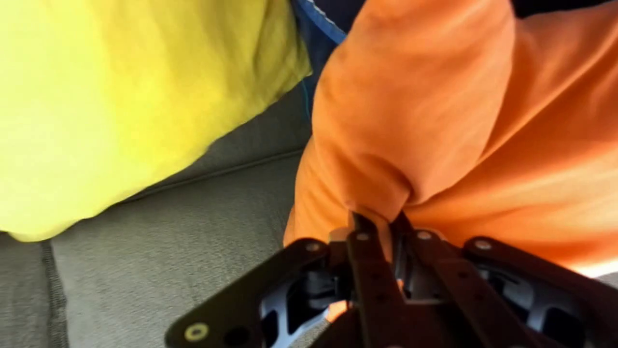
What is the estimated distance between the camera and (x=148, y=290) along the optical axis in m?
0.42

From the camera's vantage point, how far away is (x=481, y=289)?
92 millimetres

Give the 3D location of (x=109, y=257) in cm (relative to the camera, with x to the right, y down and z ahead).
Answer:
(-25.0, 10.1, 43.9)

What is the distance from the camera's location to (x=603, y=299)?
9.3 cm

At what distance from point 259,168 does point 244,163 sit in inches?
1.03

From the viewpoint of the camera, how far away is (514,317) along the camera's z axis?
7.8 cm

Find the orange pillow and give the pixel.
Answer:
(415,107)

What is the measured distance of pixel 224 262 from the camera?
0.44 meters

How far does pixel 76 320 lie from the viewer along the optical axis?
410mm

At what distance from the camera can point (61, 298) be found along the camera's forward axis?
415mm

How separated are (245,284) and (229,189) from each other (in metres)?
0.42

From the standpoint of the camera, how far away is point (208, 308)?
9.3 cm

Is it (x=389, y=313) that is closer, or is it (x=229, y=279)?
(x=389, y=313)

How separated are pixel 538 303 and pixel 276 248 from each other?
372 millimetres

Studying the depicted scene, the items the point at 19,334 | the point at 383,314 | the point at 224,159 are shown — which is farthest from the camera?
the point at 224,159

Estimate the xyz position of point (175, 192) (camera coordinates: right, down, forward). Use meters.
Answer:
(-0.192, 0.023, 0.499)

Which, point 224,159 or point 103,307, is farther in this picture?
point 224,159

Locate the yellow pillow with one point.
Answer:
(120,107)

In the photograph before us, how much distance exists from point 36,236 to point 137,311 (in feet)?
0.49
